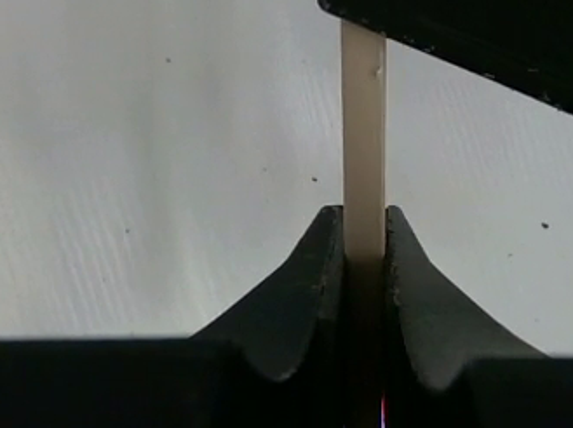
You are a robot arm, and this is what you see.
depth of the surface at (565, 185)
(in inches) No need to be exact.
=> 14
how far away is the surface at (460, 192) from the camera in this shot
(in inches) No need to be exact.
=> 13
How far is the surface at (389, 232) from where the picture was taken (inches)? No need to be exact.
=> 5
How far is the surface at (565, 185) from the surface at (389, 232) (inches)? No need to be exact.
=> 11
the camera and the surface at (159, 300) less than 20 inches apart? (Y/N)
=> Y
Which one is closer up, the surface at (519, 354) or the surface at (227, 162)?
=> surface at (519, 354)
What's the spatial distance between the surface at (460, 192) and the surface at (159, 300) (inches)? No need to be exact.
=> 6
